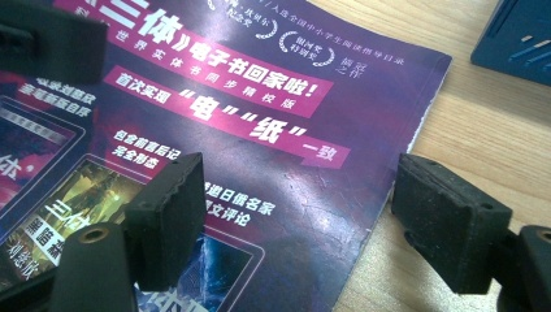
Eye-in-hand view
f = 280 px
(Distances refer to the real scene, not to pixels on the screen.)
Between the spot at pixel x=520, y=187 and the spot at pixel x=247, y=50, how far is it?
128 mm
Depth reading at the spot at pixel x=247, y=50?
142 mm
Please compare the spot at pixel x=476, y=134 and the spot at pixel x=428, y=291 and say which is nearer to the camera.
The spot at pixel x=428, y=291
